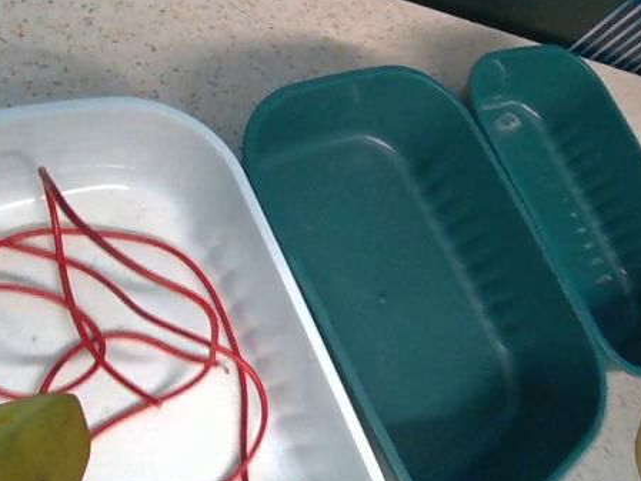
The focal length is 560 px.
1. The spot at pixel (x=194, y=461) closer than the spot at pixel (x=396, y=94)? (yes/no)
Yes.
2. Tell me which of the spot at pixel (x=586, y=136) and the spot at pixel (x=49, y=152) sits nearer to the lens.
The spot at pixel (x=49, y=152).
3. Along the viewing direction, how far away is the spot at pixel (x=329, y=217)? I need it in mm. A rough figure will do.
348 mm.
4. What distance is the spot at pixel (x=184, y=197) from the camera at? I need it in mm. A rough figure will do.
291 mm.
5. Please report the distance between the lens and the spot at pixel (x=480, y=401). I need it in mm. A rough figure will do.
350 mm.
